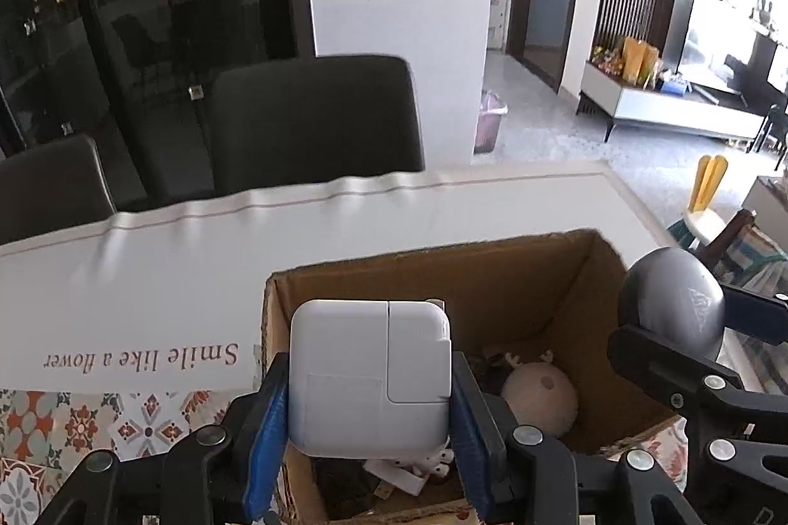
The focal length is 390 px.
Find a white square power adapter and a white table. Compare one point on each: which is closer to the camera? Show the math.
White square power adapter: at (368, 377), depth ≈ 9.7 cm
White table: at (117, 289), depth ≈ 42.5 cm
Compare the depths: 9.7 < 42.5
Closer to the camera: white square power adapter
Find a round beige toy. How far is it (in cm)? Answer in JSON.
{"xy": [539, 393], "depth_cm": 27.7}
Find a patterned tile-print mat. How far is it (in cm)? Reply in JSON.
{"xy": [53, 441], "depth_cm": 28.6}
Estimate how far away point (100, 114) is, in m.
1.23
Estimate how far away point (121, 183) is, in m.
1.49
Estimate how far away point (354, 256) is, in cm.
44.9
